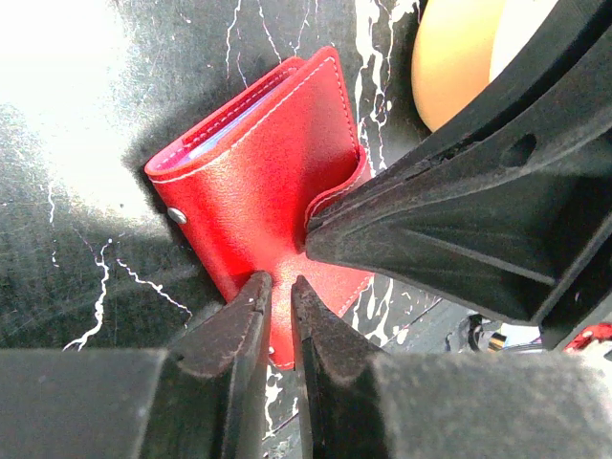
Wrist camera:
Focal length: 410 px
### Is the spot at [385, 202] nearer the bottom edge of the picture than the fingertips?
No

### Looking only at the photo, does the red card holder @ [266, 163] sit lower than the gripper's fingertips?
No

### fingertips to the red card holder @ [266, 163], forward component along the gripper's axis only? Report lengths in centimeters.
Approximately 1.9 cm

